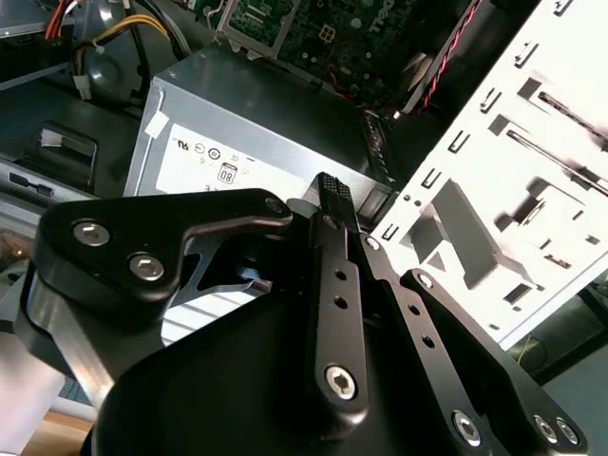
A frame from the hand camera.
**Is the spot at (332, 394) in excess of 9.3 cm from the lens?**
no

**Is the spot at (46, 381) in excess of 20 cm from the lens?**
yes

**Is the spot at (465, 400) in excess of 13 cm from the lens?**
no

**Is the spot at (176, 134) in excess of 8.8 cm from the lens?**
yes

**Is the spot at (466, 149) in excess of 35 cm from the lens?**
no

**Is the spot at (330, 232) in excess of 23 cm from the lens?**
no

